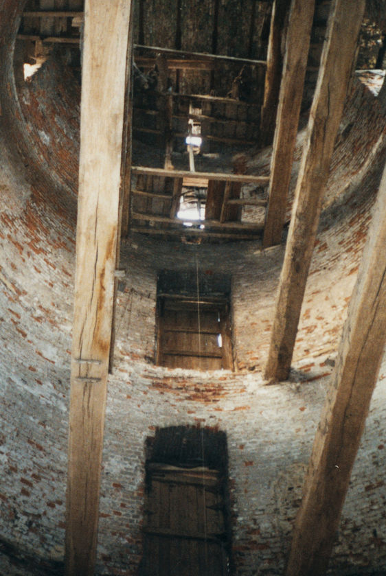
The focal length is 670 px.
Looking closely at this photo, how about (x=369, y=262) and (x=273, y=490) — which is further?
(x=273, y=490)

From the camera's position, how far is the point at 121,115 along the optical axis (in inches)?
131

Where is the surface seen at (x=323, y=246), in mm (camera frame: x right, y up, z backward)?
(1616, 511, -8270)

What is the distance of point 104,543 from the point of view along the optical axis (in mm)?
5557

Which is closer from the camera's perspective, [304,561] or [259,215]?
[304,561]

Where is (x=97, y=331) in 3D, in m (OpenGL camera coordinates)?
(-0.54, -0.25, -3.73)

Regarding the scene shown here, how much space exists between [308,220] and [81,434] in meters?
2.86

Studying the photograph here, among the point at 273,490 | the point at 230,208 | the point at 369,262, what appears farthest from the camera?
the point at 230,208

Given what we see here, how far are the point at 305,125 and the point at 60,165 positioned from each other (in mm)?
4201

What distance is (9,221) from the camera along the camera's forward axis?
739cm

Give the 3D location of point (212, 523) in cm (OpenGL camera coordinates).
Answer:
(17, -211, -606)

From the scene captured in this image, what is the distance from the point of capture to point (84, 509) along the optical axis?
431cm

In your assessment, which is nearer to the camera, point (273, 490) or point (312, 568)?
point (312, 568)

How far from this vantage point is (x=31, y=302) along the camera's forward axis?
23.1 ft

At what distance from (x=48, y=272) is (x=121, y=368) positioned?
1438 millimetres

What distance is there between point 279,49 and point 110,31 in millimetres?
5669

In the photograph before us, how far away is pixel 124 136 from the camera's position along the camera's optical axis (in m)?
7.23

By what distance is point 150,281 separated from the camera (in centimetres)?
875

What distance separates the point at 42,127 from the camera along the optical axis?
9.16 metres

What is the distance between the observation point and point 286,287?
6.18m

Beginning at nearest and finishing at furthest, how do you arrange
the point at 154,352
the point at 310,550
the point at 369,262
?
1. the point at 369,262
2. the point at 310,550
3. the point at 154,352

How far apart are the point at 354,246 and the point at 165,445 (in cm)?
313

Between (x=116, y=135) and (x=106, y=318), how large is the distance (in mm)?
1014
